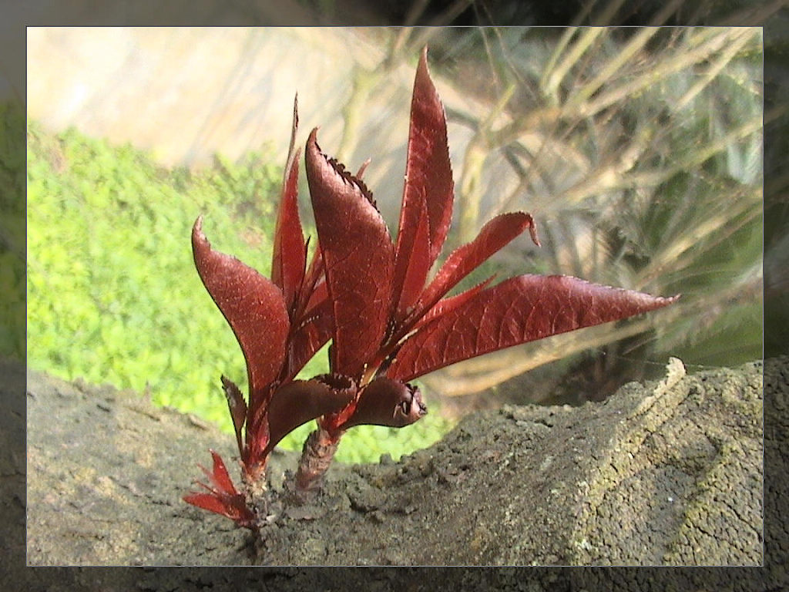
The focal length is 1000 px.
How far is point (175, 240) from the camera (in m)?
0.204
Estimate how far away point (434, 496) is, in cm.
19.3
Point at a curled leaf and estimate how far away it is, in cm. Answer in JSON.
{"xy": [289, 229], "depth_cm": 18.1}
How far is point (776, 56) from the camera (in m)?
0.192
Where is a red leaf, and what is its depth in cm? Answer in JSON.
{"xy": [515, 320], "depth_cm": 17.1}
